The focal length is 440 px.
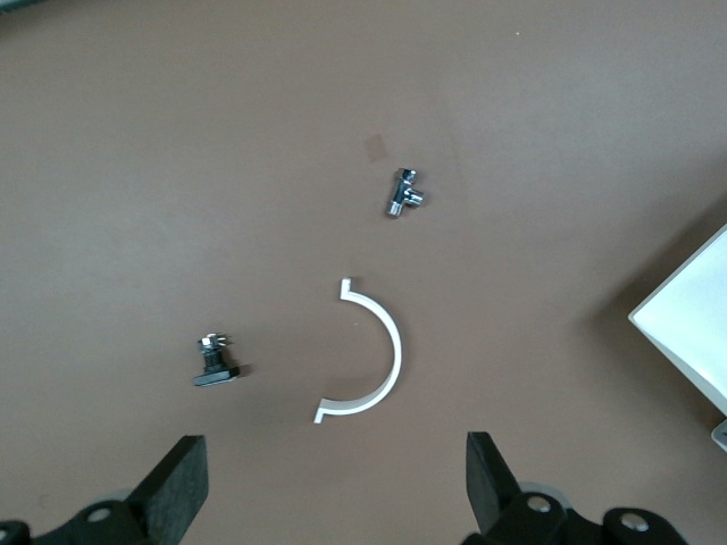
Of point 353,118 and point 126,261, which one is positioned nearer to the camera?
point 353,118

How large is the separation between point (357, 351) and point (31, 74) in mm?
548

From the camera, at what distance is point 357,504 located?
0.603 m

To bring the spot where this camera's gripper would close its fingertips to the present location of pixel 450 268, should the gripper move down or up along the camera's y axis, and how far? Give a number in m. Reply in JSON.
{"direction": "up", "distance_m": 0.074}

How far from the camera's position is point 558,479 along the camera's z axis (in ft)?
1.906

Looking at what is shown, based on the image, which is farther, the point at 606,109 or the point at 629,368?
the point at 629,368

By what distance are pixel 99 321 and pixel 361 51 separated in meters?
0.493

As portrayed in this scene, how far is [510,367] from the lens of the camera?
1.862 ft

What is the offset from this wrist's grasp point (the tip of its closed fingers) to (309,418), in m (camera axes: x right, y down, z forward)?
(-0.067, 0.128, 0.427)

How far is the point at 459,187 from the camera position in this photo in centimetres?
54.5

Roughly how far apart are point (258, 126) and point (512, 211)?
0.334 meters

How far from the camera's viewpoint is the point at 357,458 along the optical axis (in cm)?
59.5

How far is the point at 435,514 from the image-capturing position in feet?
1.961

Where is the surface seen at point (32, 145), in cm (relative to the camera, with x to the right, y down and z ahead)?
(-43.7, -17.2, 57.0)

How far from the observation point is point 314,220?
560mm

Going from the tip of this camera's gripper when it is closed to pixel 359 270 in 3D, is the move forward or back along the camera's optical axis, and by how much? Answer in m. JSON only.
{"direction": "forward", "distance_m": 0.400}

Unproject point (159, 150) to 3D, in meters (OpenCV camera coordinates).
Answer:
(-0.266, -0.163, 0.561)

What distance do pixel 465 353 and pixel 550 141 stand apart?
11.14 inches

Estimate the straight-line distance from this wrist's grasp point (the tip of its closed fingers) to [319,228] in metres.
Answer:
0.418

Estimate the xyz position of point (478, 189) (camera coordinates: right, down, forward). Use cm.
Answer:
(13.8, -10.9, 54.3)

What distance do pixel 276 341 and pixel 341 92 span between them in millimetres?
326

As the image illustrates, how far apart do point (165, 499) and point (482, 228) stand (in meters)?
0.489

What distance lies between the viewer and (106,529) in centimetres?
9.8

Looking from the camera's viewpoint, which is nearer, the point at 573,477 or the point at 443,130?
the point at 443,130

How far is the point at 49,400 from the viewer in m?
0.612
